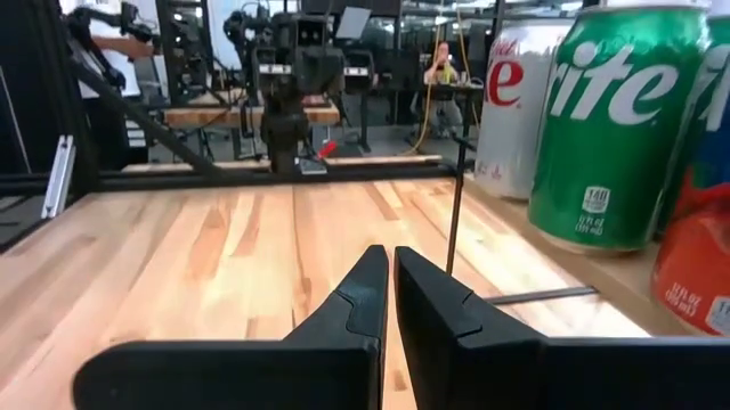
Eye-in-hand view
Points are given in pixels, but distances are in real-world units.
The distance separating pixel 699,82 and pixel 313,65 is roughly 428 millimeters.
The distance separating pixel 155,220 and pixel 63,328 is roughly 225 millimeters.
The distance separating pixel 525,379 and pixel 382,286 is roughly 43 millimeters.
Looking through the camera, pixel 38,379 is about 279 millimeters away.
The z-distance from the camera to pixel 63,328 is 328 millimeters.
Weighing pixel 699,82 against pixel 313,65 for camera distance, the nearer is pixel 699,82.
